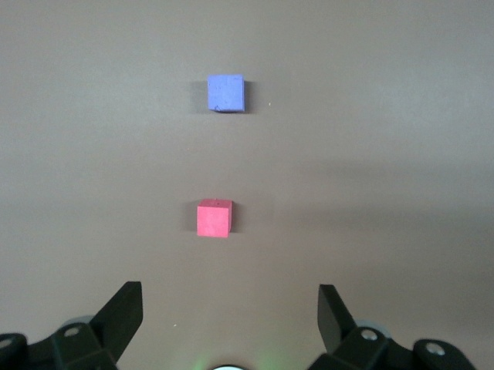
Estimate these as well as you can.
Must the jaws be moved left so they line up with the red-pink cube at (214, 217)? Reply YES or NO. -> YES.
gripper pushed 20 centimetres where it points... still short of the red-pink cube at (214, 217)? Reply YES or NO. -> YES.
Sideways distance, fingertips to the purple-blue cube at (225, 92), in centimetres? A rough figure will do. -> 3 centimetres left.
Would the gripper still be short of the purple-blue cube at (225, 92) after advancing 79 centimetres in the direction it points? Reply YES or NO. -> NO.
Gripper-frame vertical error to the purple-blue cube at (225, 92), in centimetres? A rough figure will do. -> 20 centimetres up.
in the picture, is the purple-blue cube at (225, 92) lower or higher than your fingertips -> Higher.
